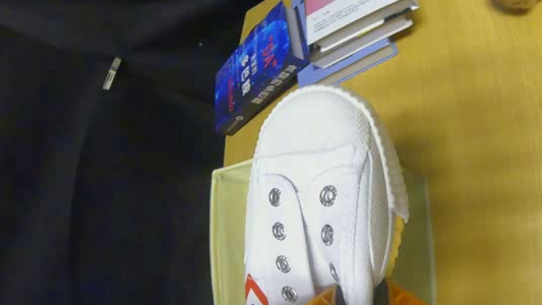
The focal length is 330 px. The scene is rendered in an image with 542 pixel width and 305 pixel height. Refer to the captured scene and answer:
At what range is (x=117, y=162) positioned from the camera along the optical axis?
934 millimetres

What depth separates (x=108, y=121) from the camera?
37.07 inches

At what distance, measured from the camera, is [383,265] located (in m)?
0.128

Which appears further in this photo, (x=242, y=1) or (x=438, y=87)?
(x=242, y=1)

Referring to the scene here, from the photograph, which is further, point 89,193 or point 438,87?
point 89,193

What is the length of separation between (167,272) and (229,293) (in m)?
0.639

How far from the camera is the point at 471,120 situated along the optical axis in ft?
1.108

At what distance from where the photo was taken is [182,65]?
41.66 inches

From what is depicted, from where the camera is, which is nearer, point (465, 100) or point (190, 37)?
point (465, 100)

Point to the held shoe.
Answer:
(315, 203)

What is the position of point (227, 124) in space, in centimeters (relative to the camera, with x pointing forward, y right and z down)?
(66.9, -9.0, -6.3)

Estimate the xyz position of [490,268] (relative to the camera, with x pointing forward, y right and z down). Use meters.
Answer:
(0.283, 0.229, 0.150)

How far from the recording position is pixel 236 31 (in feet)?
3.270

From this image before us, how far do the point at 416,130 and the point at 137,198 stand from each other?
0.826m

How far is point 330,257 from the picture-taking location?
0.452ft

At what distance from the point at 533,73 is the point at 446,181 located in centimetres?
18.4

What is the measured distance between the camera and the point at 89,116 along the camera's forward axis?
2.991ft

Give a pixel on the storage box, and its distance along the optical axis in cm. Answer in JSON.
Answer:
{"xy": [226, 264], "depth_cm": 38.8}

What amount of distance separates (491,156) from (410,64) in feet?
0.621
